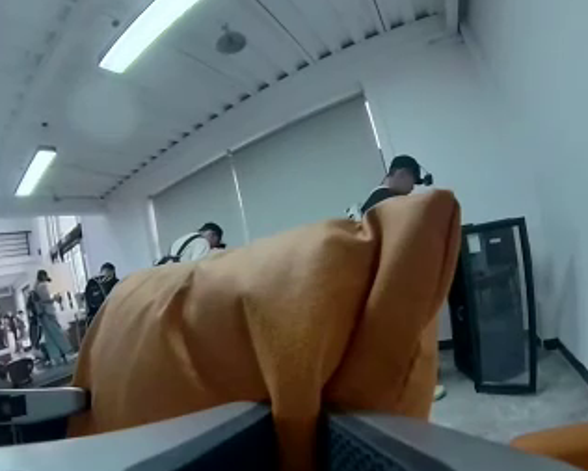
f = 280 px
1. Please determine how far apart the point at <341, 94> and the point at <408, 289> are. [m] Return JSON.
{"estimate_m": 2.8}
2. Please determine how far apart the point at <441, 67> and the point at <257, 92> are. [m] Return JSON.
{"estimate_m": 1.8}
3. Please determine how far apart the point at <389, 343> and the point at <218, 159> are. [m] Return JSON.
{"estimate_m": 3.6}
4. Identify whichever of the point at <218, 159> and the point at <257, 92> lies farther from the camera. Return JSON.
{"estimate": "point at <218, 159>"}
5. Looking at this photo, would you say the point at <60, 416> is nearer to the camera than the point at <408, 289>? Return JSON.
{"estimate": false}
